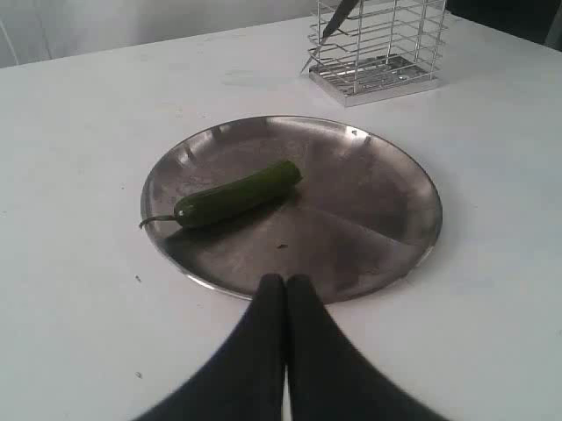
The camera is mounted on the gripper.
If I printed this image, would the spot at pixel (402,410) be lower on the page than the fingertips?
yes
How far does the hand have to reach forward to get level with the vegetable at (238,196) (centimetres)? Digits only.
23.6
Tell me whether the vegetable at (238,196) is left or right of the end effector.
left
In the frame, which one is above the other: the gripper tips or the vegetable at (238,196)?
the vegetable at (238,196)
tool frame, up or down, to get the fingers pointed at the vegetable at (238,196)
down
